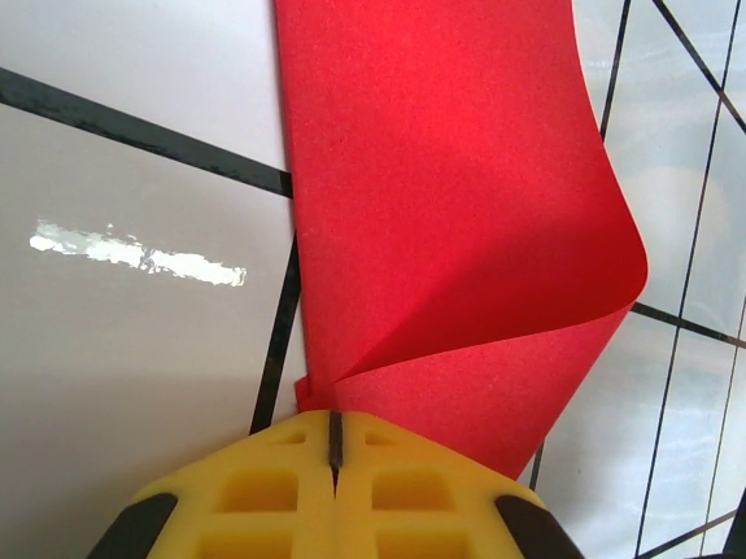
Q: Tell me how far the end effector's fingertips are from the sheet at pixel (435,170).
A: Around 5.6 cm.
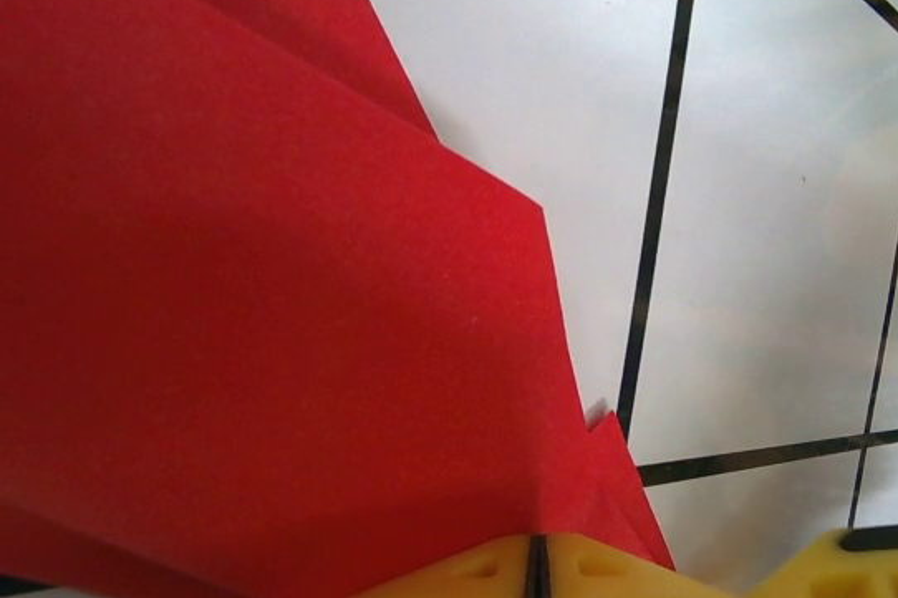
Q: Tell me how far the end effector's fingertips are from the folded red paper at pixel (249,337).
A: Around 5.3 cm.
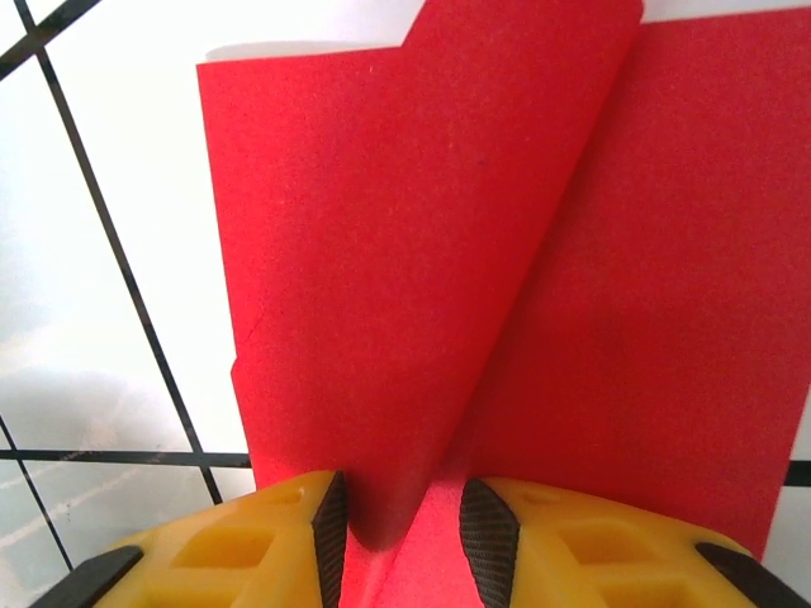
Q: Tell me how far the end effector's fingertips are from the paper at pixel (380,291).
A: Around 3.9 cm.
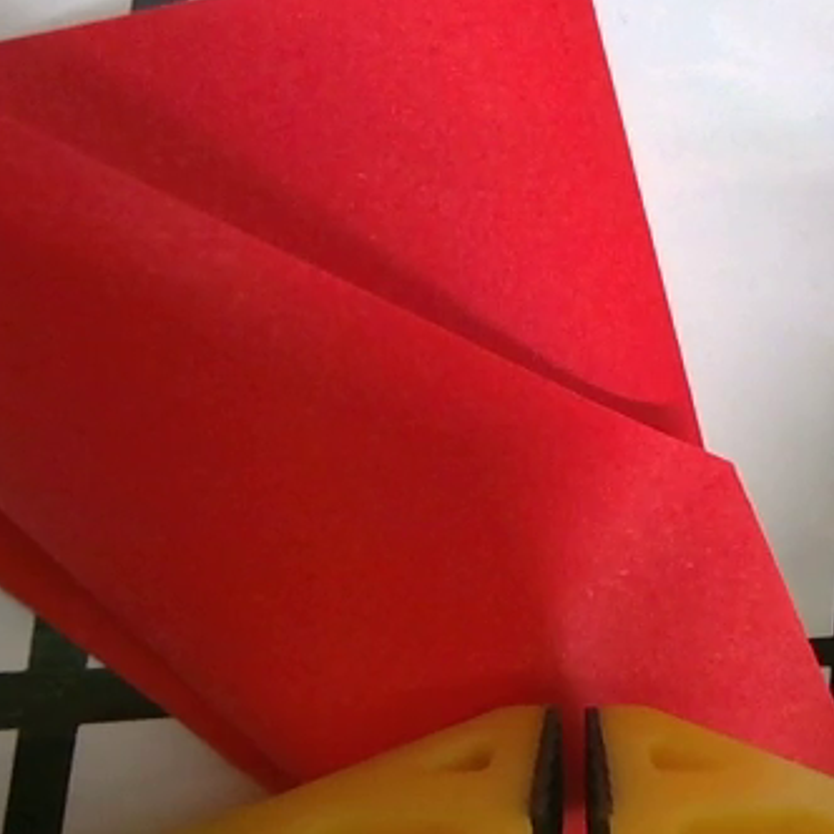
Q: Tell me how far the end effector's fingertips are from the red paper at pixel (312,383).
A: Around 4.4 cm.
